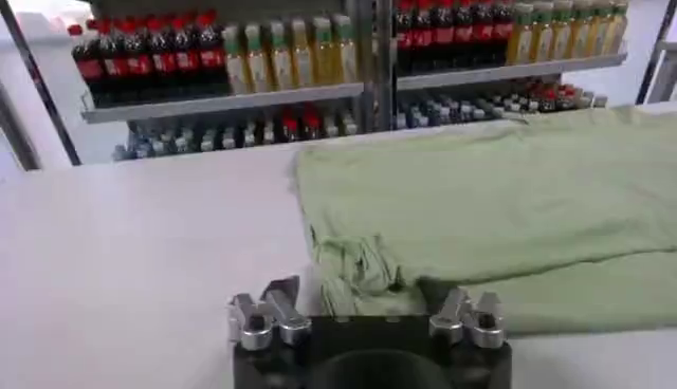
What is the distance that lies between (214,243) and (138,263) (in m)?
0.061

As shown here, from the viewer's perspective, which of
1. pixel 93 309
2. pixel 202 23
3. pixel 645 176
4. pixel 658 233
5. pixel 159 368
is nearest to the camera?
pixel 159 368

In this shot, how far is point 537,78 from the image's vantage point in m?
1.464

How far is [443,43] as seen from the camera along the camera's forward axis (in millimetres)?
1180

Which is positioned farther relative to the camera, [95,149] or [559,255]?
[95,149]

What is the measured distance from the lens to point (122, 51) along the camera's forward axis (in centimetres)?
103.2

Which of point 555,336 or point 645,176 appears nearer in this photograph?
point 555,336

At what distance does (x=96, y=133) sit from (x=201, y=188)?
1.528 m

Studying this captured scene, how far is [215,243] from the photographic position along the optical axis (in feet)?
0.987

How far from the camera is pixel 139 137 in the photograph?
1295 millimetres

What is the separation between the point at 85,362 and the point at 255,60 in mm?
1051

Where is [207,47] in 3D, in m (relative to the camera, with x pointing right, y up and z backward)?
(-0.406, 0.469, -1.070)

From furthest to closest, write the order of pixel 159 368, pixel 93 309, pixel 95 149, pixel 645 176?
pixel 95 149
pixel 645 176
pixel 93 309
pixel 159 368

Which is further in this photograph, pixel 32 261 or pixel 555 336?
pixel 32 261

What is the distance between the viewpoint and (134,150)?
1.216 meters

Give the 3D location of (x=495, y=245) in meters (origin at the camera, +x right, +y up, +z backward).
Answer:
(0.122, -0.036, -0.271)

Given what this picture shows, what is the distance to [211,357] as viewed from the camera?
20.2cm

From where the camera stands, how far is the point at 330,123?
130.5 cm

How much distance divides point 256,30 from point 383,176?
914mm

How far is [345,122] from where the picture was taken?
51.40 inches

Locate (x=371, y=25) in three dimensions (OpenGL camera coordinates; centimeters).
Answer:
(9.7, 51.9, -104.1)

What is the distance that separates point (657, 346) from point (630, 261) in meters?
0.076

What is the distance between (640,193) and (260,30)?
1.095 meters
